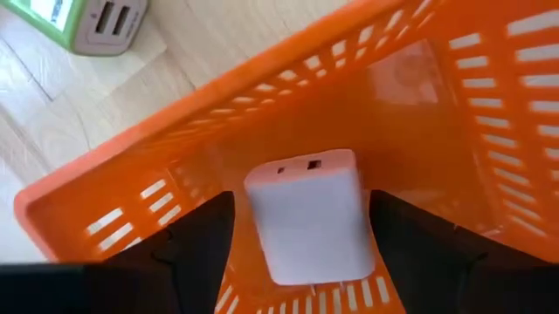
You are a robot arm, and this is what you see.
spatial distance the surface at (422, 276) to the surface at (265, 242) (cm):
5
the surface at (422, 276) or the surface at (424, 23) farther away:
surface at (424, 23)
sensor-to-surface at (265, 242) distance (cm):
10
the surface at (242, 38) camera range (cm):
11
